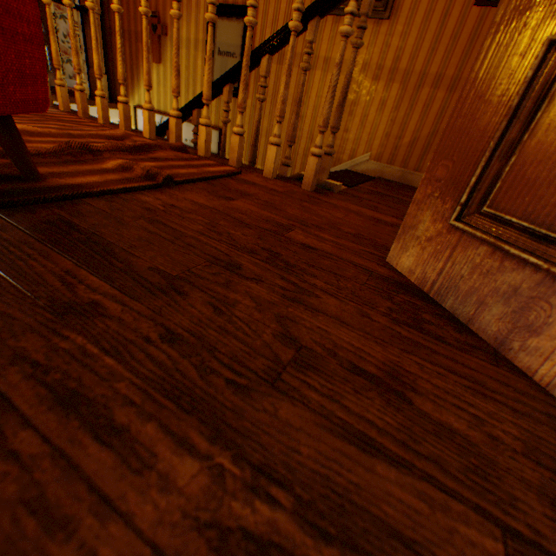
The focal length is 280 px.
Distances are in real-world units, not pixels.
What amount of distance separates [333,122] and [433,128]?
1783mm

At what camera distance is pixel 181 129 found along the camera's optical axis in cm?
248

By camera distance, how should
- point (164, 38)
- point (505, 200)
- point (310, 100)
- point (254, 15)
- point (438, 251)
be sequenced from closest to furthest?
point (505, 200)
point (438, 251)
point (254, 15)
point (310, 100)
point (164, 38)

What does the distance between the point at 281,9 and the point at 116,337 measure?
4.45 m

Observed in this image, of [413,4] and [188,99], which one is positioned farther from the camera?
[188,99]

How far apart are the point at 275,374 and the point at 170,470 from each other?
0.23 metres

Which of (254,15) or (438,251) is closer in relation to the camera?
(438,251)

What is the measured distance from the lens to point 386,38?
3.02 metres

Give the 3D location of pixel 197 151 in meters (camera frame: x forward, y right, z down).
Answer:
(2.56, -0.74, -1.17)

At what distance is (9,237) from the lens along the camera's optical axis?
2.56ft

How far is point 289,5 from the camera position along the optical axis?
3.34m

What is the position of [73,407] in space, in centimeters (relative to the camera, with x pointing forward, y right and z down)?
(42, -31, 20)

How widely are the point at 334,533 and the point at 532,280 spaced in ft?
2.42

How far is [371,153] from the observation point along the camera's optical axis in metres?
3.49

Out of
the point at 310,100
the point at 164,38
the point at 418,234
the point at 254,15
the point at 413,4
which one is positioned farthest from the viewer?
the point at 164,38

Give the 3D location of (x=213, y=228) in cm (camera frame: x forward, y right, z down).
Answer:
(112, -26, -20)

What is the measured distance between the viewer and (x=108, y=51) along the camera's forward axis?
493 cm

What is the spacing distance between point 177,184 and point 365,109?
286cm

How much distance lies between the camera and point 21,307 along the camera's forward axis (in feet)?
1.88

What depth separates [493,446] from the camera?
20.1 inches

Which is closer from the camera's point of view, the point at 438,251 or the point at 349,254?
the point at 438,251

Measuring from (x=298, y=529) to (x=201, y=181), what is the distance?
1681mm

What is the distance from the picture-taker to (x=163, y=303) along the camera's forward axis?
0.67 meters
